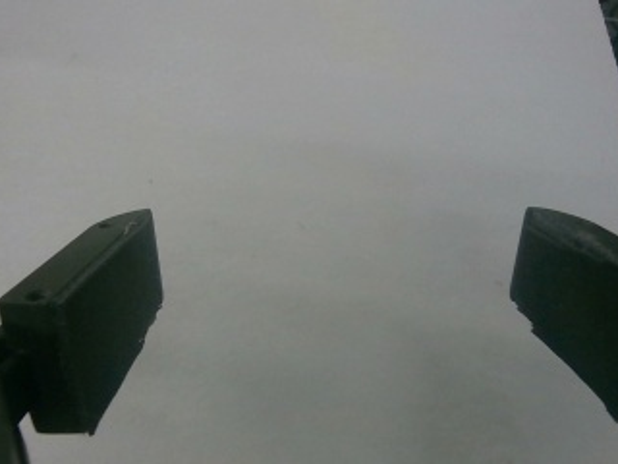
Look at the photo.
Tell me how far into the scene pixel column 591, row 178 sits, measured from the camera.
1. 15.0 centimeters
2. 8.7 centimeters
1.
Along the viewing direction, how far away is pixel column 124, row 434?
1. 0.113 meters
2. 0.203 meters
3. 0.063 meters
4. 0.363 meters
1.
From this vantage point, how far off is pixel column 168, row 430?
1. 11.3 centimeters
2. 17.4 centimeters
1.
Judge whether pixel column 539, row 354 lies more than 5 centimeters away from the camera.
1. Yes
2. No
1.
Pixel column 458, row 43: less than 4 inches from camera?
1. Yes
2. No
2.
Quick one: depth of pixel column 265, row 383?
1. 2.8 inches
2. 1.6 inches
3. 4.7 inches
3.
